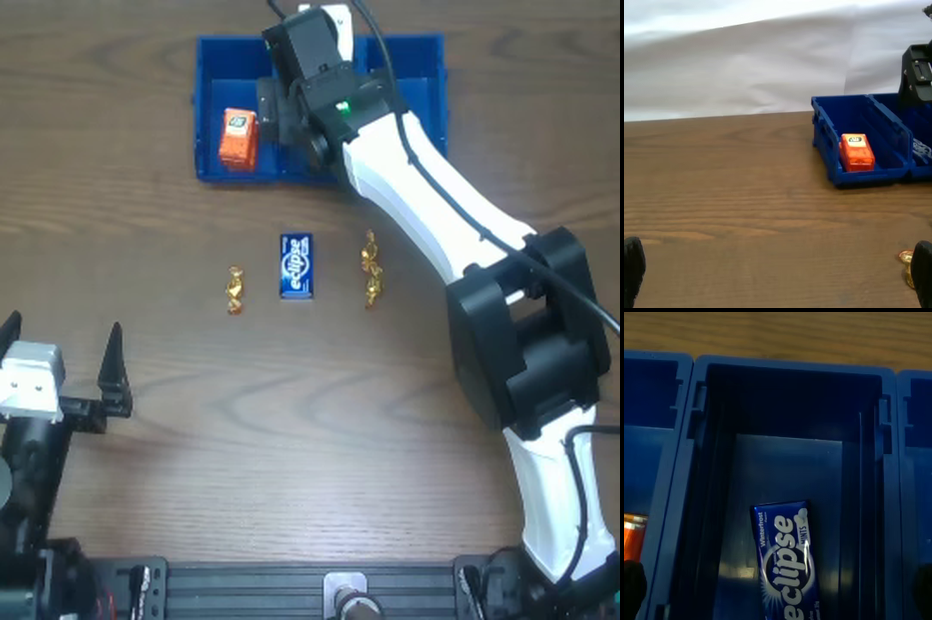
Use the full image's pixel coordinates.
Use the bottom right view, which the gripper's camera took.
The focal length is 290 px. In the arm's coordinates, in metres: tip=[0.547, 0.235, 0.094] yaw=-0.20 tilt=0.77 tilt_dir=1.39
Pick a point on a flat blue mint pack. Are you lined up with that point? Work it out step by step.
Flat blue mint pack: at (787, 560)
Where the gripper would land if lowered straight down: (783, 561)
Gap right in the image ≈ 0.003 m
Gap up in the image ≈ 0.000 m
Image right, in the arm's axes = (cos(yaw), sin(yaw)) = (cos(-0.20), sin(-0.20)) = (0.980, -0.199)
Image up, in the arm's axes = (-sin(yaw), cos(yaw)) = (0.199, 0.980)
Move = gap right × image right + gap up × image up = 0.003 × (0.980, -0.199) + 0.000 × (0.199, 0.980) = (0.003, -0.001) m
New position = tip + move = (0.547, 0.235) + (0.003, -0.001) = (0.550, 0.234) m
Length of the move = √(0.003² + (-0.001)²) = 0.003 m
Lined up (within 0.02 m)? 0.003 < 0.02, so yes
